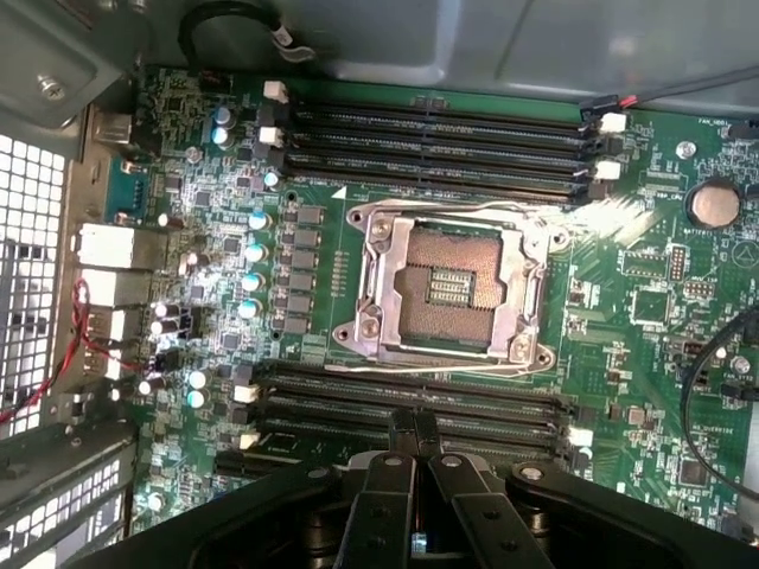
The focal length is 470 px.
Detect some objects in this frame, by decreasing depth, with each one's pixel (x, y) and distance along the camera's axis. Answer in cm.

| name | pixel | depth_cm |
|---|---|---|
| silver cylindrical capacitor | [197, 379] | 21.7 |
| black RAM slot | [404, 400] | 21.6 |
| silver CPU socket | [441, 286] | 21.6 |
| silver cylindrical capacitor | [147, 387] | 21.5 |
| silver cylindrical capacitor | [161, 309] | 21.4 |
| black RAM slot | [427, 115] | 21.3 |
| green computer motherboard | [633, 288] | 21.1 |
| black RAM slot | [529, 147] | 21.0 |
| black RAM slot | [520, 192] | 21.0 |
| black RAM slot | [516, 164] | 21.0 |
| red wire | [81, 306] | 20.3 |
| black cable | [729, 76] | 17.5 |

